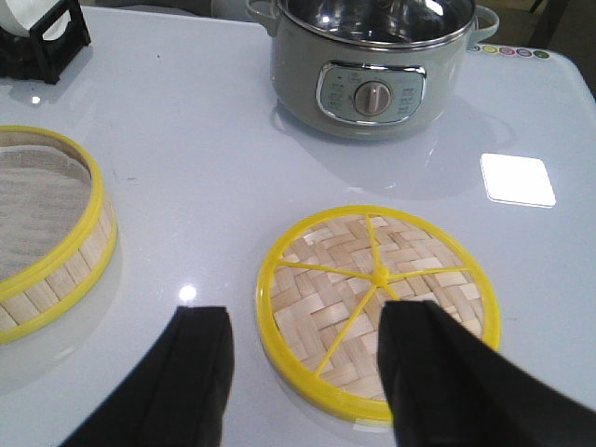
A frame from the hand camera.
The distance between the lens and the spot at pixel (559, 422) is 7 cm.
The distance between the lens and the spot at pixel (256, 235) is 48 cm.
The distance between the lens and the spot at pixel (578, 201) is 53 cm.
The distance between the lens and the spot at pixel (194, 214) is 49 cm.
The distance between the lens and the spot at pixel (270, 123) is 60 cm.
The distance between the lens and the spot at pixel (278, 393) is 38 cm.
